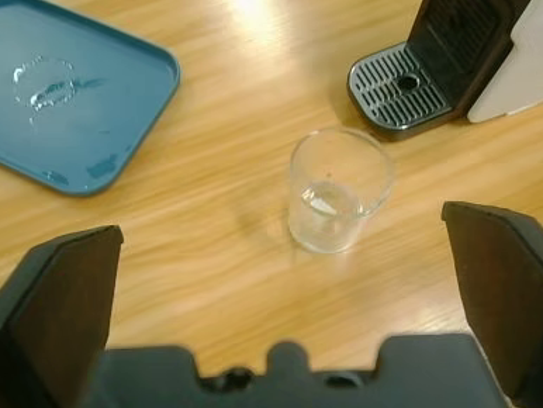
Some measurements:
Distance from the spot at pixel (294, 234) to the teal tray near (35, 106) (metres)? 0.269 m
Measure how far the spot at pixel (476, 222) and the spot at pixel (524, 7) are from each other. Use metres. 0.251 m
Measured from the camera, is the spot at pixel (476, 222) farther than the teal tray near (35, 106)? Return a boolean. false
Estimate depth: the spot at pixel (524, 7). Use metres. 0.286 m
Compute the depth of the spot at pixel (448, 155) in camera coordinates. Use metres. 0.393 m
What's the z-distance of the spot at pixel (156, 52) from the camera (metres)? 0.427 m
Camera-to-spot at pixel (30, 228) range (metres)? 0.354 m
